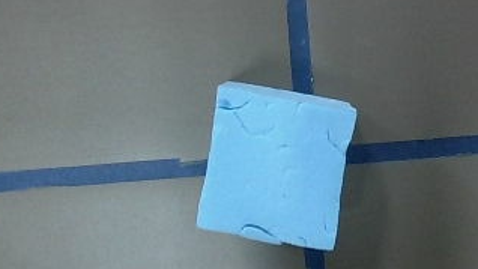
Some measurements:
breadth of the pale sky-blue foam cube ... 5.5 cm
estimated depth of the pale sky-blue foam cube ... 28.8 cm
